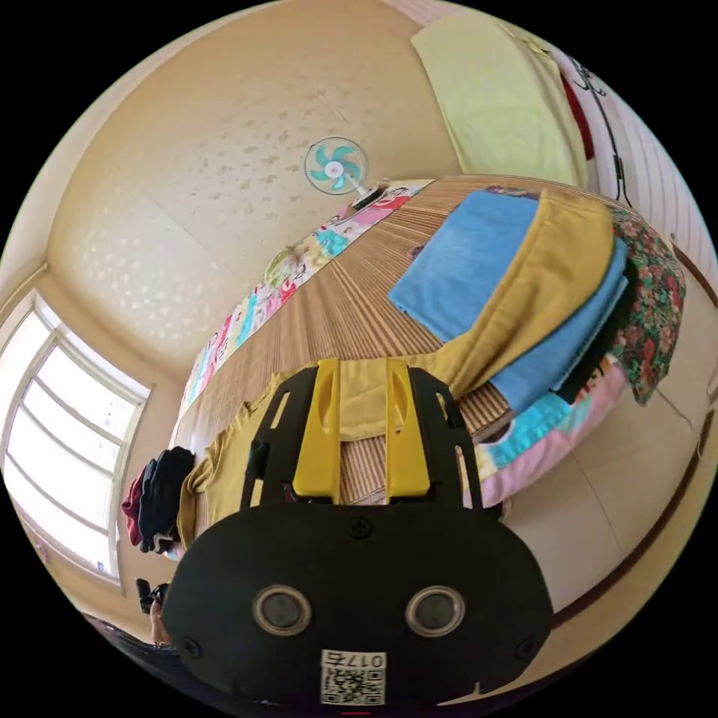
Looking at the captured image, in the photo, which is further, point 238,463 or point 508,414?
point 238,463

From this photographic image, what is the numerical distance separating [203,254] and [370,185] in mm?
1477

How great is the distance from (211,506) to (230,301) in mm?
1737

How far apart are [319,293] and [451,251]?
56.0cm

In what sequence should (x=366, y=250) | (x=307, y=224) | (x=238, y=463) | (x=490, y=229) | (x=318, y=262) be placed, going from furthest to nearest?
(x=307, y=224) > (x=318, y=262) > (x=366, y=250) > (x=238, y=463) > (x=490, y=229)

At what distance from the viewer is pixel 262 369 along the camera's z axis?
2.465 ft

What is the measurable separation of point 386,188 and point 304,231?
2.420ft

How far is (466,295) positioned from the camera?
0.308 metres

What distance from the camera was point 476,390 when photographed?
28.2cm

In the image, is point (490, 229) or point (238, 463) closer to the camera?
point (490, 229)

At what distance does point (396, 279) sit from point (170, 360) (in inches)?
103.14

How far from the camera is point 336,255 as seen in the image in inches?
35.68

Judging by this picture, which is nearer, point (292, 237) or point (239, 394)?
point (239, 394)

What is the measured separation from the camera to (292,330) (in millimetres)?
763

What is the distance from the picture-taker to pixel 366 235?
83.5 centimetres

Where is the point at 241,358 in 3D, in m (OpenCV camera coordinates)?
(-0.599, -0.034, 0.967)

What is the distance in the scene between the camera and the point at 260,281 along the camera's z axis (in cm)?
164.4

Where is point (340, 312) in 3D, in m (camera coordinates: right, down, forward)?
(-0.058, -0.160, 0.621)

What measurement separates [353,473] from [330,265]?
0.840m

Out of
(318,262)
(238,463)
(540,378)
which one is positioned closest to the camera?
(540,378)

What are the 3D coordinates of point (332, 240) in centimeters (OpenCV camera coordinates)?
(-16.5, -74.8, 112.3)

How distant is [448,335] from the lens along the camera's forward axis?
0.321 m

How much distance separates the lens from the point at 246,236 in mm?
1366
